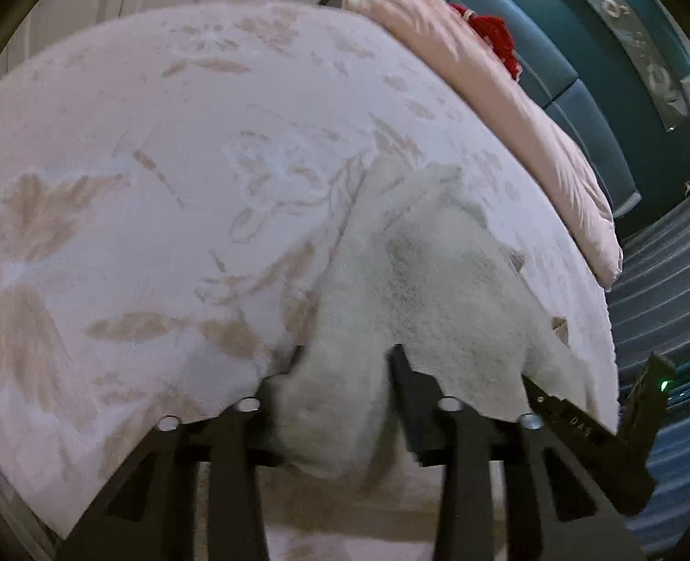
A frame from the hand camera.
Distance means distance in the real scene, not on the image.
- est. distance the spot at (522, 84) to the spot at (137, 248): 175 centimeters.
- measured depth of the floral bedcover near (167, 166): 11 centimeters.
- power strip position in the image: Power strip not visible.
